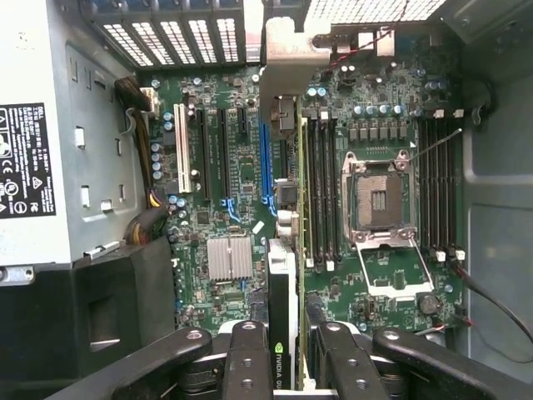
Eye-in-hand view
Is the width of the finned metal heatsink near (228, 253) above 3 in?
no
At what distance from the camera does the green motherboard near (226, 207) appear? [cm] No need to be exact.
I'd say 33 cm.
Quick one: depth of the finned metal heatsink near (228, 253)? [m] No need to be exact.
It's about 0.33 m away.
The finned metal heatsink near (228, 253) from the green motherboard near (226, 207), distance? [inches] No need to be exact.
Around 2 in, point to point.
